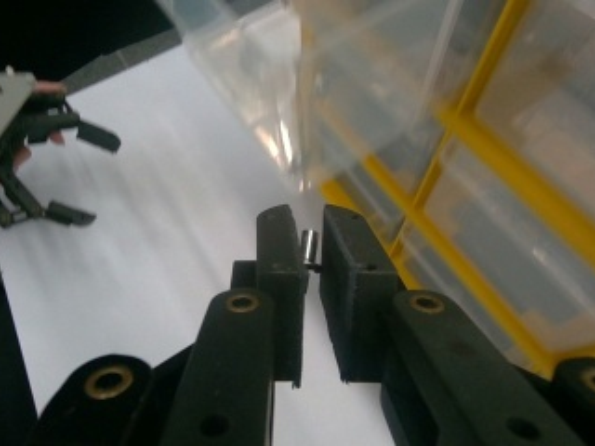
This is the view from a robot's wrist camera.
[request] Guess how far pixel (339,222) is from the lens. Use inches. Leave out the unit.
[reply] 3.8
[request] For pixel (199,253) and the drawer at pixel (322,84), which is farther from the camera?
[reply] pixel (199,253)
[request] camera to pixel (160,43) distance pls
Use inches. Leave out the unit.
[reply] 52.6
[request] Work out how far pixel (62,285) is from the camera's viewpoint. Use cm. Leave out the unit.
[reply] 39.1
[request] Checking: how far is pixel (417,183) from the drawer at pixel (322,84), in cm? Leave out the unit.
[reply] 15.2
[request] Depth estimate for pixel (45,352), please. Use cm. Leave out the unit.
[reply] 36.2
